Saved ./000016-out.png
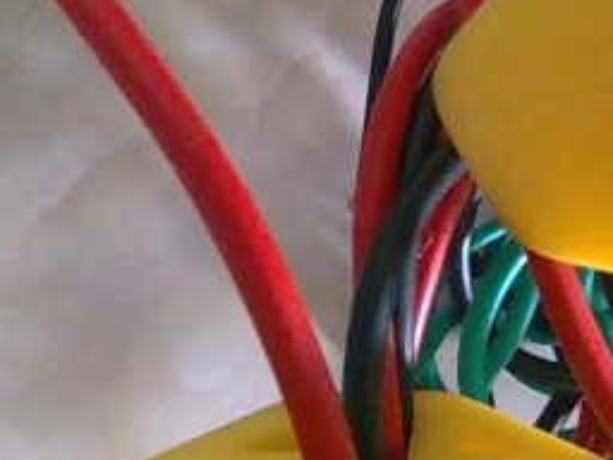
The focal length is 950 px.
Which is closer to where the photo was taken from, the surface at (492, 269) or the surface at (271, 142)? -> The surface at (492, 269).
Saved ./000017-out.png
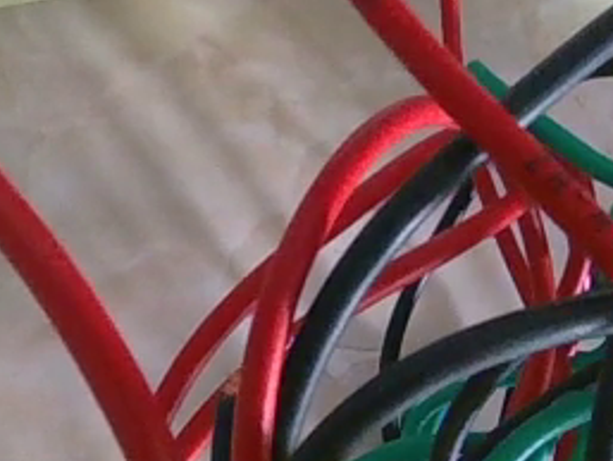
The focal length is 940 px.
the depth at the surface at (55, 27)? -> Around 18.0 centimetres.
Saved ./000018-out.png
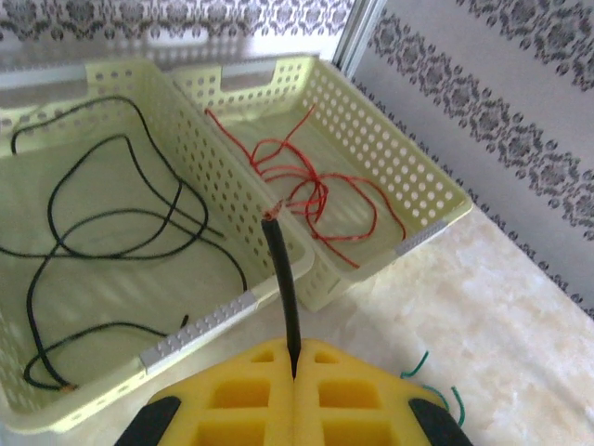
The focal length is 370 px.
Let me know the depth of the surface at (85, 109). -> Around 36.0 centimetres.
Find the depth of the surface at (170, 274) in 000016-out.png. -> Around 14.6 centimetres.
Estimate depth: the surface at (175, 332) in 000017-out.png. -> Around 16.0 centimetres.
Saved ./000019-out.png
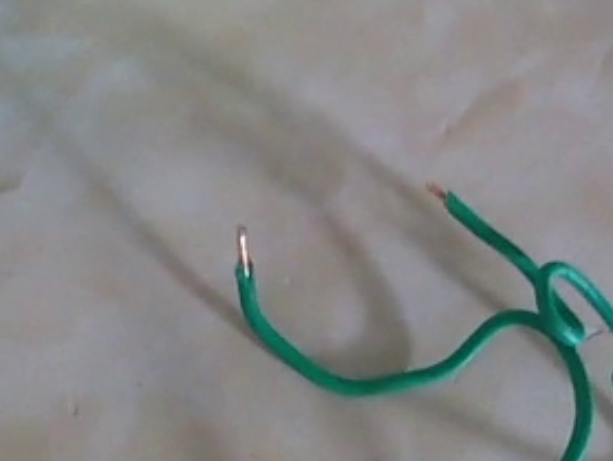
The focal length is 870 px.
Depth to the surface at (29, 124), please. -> Around 15.8 centimetres.
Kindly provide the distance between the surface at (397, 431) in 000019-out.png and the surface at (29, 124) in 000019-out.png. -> Around 8.5 centimetres.
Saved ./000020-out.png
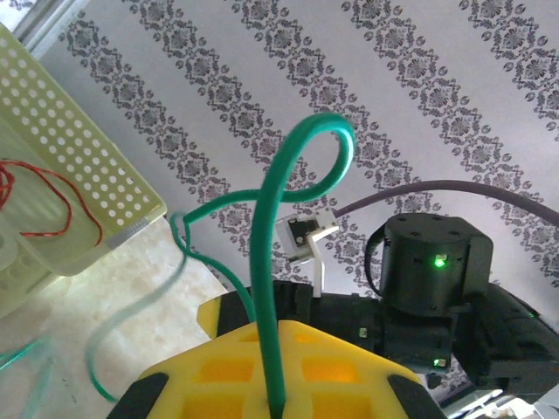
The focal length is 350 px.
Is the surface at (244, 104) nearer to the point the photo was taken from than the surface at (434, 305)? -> Nope.
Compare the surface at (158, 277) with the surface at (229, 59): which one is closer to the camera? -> The surface at (158, 277).
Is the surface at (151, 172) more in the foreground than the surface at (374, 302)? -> Nope.
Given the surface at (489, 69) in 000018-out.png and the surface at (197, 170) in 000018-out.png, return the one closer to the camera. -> The surface at (197, 170) in 000018-out.png.
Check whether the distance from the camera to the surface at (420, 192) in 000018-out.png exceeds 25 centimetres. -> Yep.
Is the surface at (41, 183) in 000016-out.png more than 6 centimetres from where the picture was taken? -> Yep.
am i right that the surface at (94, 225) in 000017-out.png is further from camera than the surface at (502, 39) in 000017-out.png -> Nope.
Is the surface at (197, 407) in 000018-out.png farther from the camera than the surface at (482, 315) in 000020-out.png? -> Nope.
